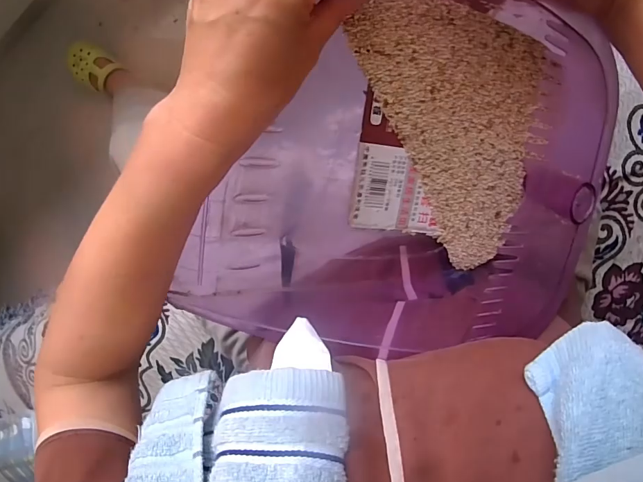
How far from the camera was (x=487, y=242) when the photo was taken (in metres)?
0.304

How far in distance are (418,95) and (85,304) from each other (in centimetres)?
23.9

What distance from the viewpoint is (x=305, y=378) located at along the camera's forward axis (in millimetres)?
187

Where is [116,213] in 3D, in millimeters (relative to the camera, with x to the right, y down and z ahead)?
(-109, -14, 209)

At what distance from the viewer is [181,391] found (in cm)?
22.6

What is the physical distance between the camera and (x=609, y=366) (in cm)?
13.8

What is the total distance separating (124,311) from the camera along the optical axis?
22.8cm

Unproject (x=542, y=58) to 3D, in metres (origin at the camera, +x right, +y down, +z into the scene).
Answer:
(0.140, -0.113, 0.225)

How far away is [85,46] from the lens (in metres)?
0.738

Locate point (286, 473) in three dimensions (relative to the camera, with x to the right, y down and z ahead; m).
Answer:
(-0.013, 0.092, 0.151)

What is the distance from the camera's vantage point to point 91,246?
215 millimetres

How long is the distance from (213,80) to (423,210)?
180 millimetres

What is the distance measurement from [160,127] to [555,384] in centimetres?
22.2

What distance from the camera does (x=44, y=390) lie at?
222 millimetres

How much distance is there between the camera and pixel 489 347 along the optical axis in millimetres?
201

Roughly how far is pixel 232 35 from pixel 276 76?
0.027 m

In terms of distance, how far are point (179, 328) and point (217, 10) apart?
47.3 cm
